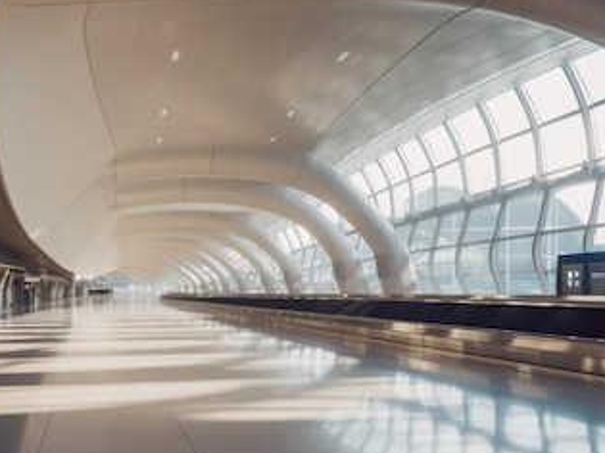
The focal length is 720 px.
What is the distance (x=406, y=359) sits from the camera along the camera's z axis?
1074 cm

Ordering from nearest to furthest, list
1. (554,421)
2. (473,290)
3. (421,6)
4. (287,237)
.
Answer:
(554,421)
(421,6)
(473,290)
(287,237)

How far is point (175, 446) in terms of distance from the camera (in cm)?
457

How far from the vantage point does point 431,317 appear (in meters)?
15.7

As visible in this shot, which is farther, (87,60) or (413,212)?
(413,212)

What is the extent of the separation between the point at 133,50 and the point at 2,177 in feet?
13.5

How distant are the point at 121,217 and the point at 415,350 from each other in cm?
3644

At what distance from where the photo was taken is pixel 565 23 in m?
13.8

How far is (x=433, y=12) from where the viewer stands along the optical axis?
1557 centimetres

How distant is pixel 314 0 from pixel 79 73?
5150 mm

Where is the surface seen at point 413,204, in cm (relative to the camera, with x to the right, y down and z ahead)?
(504, -101, 3437)

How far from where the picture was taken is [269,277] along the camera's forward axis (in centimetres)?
6547

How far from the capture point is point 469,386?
7.62 meters

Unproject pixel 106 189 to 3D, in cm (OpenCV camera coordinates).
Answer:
(-905, -173, 3264)

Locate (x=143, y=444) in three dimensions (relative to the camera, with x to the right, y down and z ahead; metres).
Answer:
(-1.04, 1.42, 4.62)

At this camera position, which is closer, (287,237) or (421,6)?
(421,6)

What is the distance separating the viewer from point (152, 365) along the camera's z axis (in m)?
10.1

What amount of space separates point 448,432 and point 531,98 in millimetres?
20741

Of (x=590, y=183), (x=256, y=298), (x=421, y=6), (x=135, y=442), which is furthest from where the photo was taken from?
(x=256, y=298)

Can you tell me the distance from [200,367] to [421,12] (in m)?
9.39

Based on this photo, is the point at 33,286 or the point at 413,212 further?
the point at 33,286

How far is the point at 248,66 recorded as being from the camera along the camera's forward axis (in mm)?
18257

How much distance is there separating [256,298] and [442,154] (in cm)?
1334
